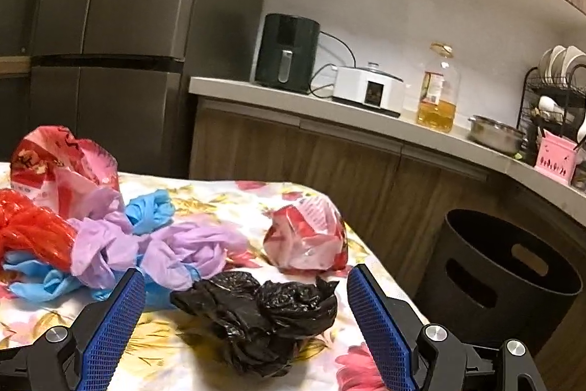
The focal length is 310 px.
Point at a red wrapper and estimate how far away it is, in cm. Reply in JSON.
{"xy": [306, 236], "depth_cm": 29.6}
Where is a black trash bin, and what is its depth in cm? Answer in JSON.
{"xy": [493, 284], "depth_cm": 21.7}
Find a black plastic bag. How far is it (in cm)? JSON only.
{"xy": [260, 326], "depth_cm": 15.0}
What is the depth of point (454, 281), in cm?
28.0
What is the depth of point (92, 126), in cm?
89.9
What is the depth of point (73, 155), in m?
0.280
